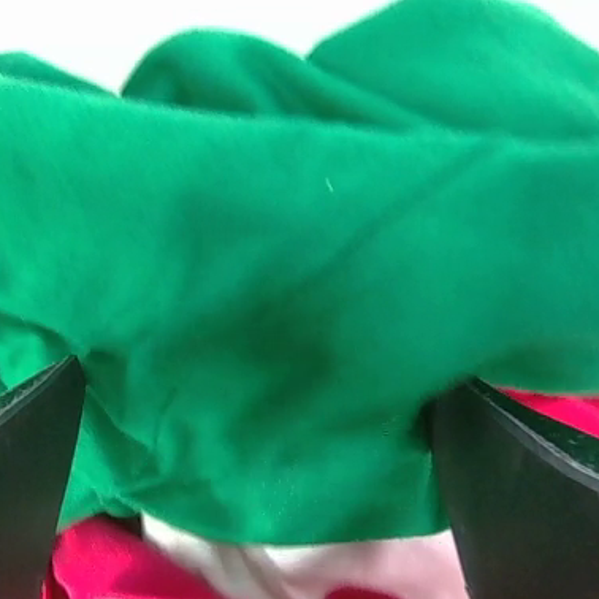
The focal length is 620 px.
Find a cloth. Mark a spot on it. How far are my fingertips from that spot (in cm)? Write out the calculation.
Where the fingertips would meet: at (250, 376), depth ~ 14.9 cm
Cloth: at (278, 244), depth ~ 11.8 cm
Ahead = object depth - fingertip depth = 11.8 - 14.9 = -3.1 cm
Right of the fingertips ~ 0.6 cm
Down from the fingertips ~ -2.9 cm
Distance = sqrt(ahead**2 + right**2 + down**2) = sqrt((-3.1)**2 + 0.6**2 + (-2.9)**2) = 4.3 cm
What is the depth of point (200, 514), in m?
0.155
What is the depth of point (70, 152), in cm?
12.4
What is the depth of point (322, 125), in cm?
11.6
